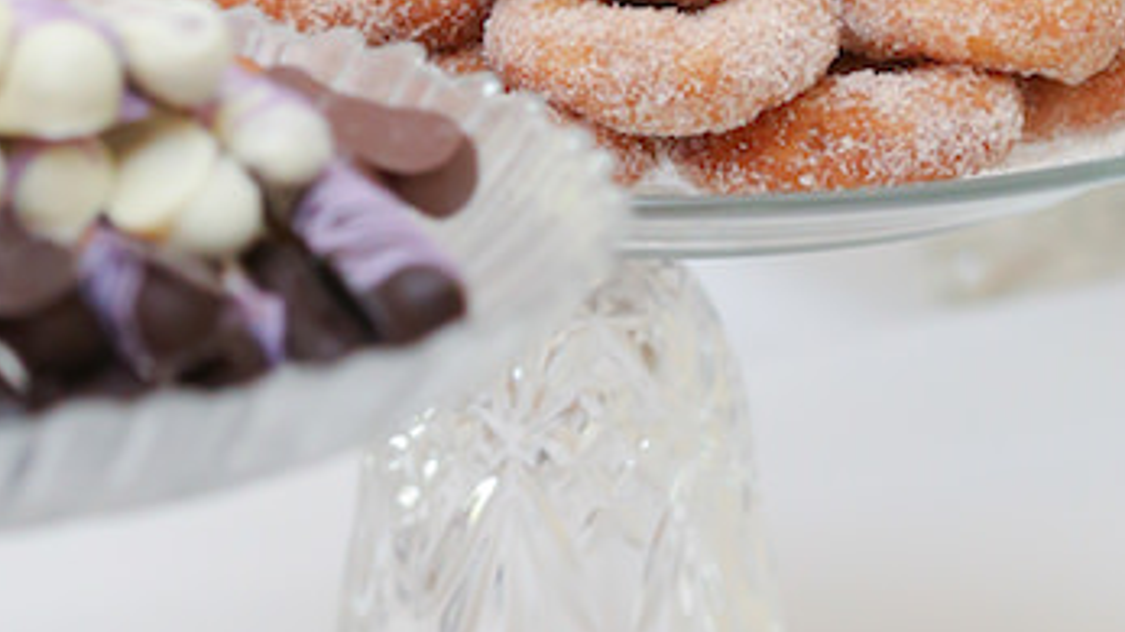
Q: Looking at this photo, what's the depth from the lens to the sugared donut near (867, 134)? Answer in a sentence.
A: The depth is 136 centimeters.
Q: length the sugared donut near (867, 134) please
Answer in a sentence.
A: I make the sugared donut near (867, 134) about 6 centimeters.
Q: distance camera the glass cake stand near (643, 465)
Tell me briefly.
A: Roughly 145 centimeters.
